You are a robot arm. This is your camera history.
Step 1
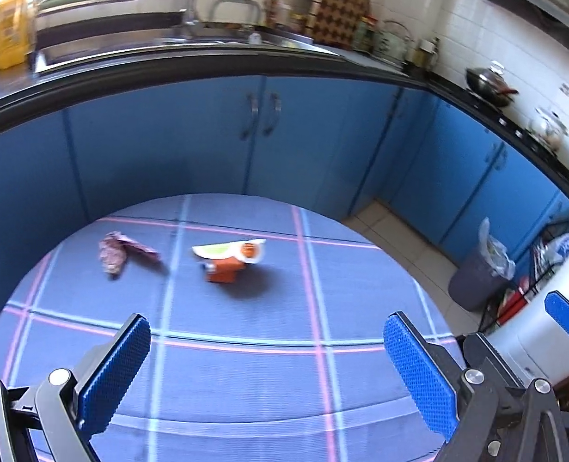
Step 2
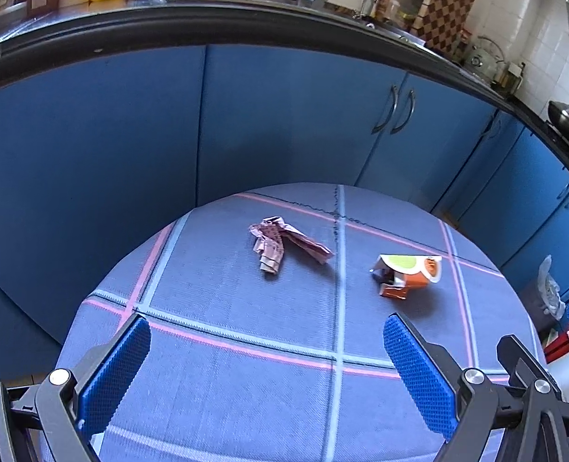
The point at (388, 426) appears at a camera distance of 7.1 in.
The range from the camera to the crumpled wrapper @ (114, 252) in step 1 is 11.3 in.
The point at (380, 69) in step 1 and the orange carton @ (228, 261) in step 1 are 34.0 in apart.
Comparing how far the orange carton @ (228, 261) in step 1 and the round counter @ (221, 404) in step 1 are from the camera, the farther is the orange carton.
